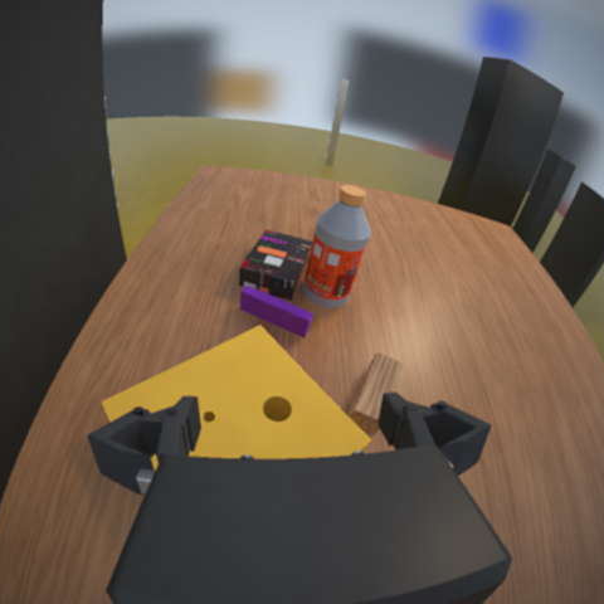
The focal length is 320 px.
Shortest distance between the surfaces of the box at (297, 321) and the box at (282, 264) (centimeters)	2.9
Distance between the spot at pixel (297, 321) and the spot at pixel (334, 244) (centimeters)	10.0
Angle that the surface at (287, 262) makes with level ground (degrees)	0
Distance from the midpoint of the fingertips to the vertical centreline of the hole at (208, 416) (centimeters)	7.3
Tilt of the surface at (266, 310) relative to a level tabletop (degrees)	89
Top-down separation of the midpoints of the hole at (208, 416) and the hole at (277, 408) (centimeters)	6.0
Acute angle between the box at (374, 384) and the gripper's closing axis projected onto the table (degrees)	61
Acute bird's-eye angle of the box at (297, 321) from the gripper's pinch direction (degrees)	28
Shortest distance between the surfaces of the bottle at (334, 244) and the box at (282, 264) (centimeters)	0.6
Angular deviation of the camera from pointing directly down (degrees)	48
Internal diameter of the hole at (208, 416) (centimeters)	1.1
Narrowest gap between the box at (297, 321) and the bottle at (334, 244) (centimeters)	5.1
